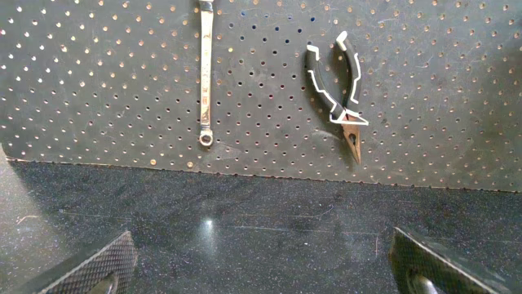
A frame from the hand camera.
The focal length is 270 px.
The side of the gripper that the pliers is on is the right.
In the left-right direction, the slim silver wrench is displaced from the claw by 7.0 cm to the left.
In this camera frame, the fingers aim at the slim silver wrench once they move up.
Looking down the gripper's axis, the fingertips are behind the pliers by 24.5 cm.
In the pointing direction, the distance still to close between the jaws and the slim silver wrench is 24.5 cm.
